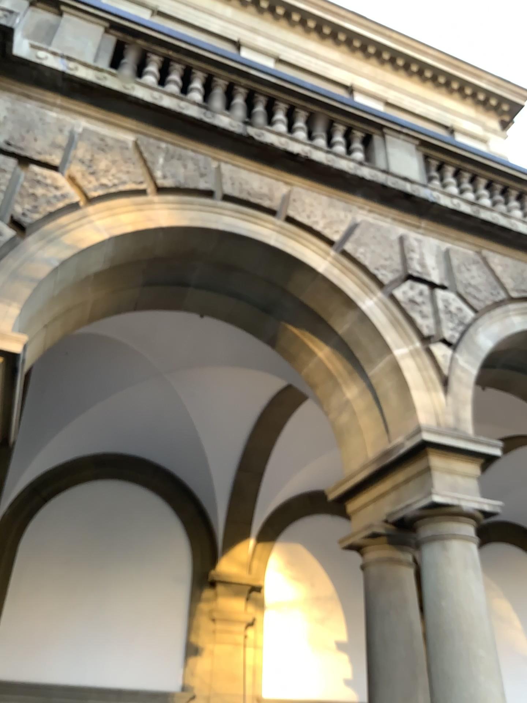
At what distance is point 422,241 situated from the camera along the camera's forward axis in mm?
4816

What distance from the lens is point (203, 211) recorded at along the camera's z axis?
4148 millimetres

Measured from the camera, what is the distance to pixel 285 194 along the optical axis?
176 inches

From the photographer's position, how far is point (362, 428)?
4531 millimetres

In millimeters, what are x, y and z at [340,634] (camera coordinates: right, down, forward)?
(527, 1960, 3998)

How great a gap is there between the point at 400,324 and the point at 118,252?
80.4 inches

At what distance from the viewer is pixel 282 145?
4.60 m

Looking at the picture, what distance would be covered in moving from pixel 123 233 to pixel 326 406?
2.22m

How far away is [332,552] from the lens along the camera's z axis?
14.7 ft

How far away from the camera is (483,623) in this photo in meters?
3.15

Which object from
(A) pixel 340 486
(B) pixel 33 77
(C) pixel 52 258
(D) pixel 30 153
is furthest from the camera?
(A) pixel 340 486

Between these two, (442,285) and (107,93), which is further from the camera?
(442,285)

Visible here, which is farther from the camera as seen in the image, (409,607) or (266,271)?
(266,271)

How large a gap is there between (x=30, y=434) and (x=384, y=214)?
3235 mm

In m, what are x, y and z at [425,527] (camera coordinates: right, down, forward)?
(0.99, 1.11, 3.59)

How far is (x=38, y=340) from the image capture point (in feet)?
11.7

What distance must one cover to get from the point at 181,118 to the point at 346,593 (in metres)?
3.61

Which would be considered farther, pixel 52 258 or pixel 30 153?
pixel 30 153

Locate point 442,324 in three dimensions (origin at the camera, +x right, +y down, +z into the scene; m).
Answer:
(1.34, -0.15, 4.42)

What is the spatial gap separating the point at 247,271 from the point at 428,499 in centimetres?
209

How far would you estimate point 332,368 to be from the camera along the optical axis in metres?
4.76

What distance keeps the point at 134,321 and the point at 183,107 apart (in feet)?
5.57

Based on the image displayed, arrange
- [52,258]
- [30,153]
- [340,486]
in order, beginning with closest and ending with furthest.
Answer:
1. [52,258]
2. [30,153]
3. [340,486]
